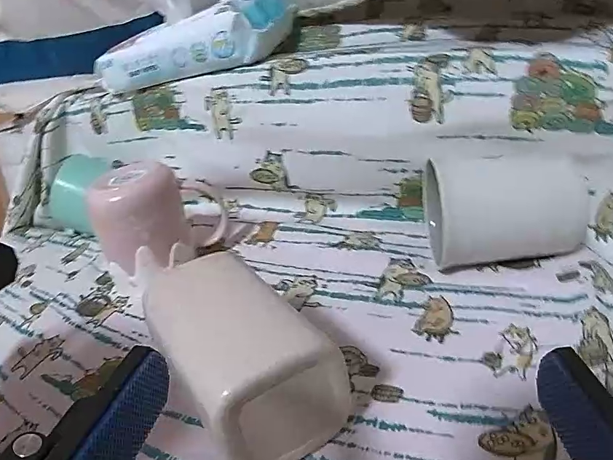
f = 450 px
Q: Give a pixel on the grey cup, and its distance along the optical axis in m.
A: (508,213), 0.29 metres
